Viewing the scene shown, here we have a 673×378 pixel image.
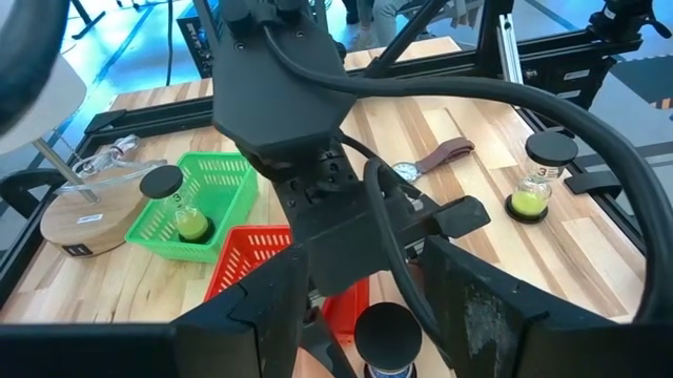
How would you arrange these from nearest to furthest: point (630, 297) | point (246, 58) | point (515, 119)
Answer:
point (246, 58) → point (630, 297) → point (515, 119)

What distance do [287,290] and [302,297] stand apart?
17 mm

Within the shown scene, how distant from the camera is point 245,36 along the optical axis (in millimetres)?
157

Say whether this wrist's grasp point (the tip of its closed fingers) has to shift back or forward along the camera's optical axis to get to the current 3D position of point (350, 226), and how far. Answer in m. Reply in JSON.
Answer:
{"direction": "forward", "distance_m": 0.053}

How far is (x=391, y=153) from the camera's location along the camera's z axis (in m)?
0.507

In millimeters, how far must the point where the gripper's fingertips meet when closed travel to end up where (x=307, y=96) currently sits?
79

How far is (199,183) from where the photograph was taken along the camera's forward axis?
1.593ft

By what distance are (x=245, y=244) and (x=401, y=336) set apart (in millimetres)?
212

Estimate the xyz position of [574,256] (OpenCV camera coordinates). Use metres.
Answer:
(0.250, 0.068, 0.357)

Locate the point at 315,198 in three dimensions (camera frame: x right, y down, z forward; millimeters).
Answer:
(-14, 4, 206)

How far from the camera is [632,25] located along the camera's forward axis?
583 millimetres

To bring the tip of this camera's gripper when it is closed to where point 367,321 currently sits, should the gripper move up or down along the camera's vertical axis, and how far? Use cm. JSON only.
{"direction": "down", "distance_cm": 7.2}

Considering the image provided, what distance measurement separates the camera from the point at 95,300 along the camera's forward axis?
15.51 inches

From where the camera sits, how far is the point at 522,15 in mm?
2581

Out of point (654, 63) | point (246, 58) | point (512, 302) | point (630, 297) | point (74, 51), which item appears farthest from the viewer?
point (74, 51)

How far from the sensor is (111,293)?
399mm

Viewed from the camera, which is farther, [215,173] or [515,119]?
[515,119]

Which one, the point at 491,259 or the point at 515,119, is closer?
the point at 491,259

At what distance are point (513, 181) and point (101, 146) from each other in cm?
68.3

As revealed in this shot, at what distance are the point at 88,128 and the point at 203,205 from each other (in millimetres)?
341

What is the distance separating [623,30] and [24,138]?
0.879 m

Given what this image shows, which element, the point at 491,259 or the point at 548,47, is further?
the point at 548,47

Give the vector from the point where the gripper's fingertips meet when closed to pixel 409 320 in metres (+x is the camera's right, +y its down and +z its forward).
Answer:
(0.038, 0.069, 0.122)

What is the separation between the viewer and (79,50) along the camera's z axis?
3.317m

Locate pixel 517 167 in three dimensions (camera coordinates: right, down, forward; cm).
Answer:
(24.1, -3.3, 45.6)

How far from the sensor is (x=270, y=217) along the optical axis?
17.75 inches

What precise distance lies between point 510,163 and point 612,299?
202mm
